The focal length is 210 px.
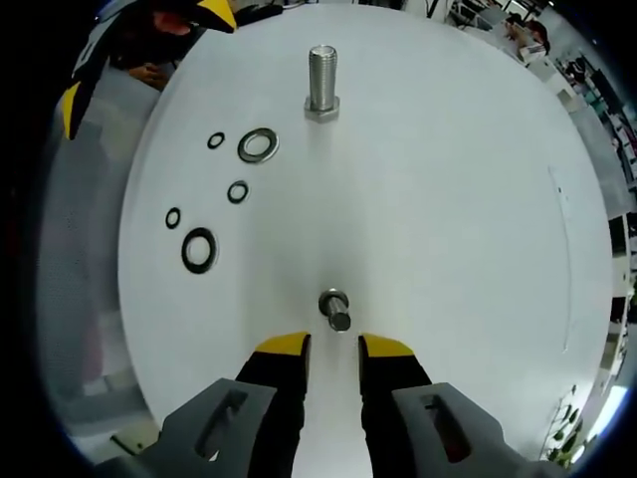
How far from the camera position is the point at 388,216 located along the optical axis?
147 mm

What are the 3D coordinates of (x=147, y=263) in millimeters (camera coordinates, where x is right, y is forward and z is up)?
(-160, 139, -18)

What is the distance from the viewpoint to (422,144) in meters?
0.16

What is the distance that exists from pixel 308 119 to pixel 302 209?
0.09m

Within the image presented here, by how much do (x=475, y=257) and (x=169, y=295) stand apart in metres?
0.26

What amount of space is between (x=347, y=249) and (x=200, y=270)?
0.11 meters

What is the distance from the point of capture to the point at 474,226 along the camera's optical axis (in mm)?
148

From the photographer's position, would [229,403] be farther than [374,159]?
No

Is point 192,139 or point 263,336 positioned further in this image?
point 192,139

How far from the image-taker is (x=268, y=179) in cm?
15.1

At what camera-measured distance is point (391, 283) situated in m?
0.14

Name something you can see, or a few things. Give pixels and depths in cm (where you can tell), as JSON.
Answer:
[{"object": "small bolt", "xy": [336, 309]}, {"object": "large bolt", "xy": [322, 83], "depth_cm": 12.2}]

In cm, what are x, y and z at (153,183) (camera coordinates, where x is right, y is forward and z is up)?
(-17.0, 15.1, 5.9)

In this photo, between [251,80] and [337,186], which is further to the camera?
[251,80]

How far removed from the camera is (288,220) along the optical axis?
0.15 metres

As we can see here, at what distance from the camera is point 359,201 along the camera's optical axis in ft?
0.49

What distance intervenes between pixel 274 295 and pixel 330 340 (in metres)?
0.05

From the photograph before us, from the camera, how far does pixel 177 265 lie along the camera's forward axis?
0.459 ft
